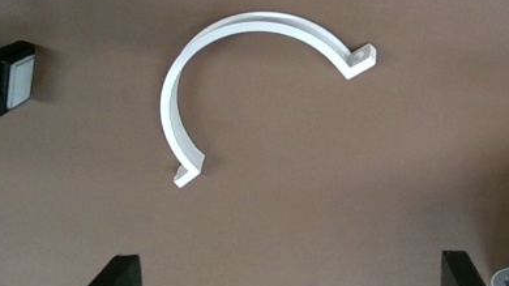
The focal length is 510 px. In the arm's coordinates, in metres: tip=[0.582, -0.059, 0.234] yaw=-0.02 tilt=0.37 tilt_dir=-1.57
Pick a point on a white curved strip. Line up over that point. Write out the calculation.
White curved strip: pixel (286, 25)
Spot straight below the gripper: (309, 11)
Error right in the picture ≈ -0.016 m
Error up in the picture ≈ -0.003 m
Picture right, in the arm's axes = (cos(yaw), sin(yaw)) = (cos(-0.02), sin(-0.02)) = (1.000, -0.020)
Picture up, in the arm's axes = (-sin(yaw), cos(yaw)) = (0.020, 1.000)
Move = error right · picture right + error up · picture up = -0.016 · (1.000, -0.020) + (-0.003) · (0.020, 1.000) = (-0.016, -0.003) m
Goal = tip + move = (0.582, -0.059) + (-0.016, -0.003) = (0.566, -0.062) m
Length of the move = √((-0.016)² + (-0.003)²) = 0.016 m
Lined up before the move (within 0.02 m)? 0.016 < 0.02, so yes
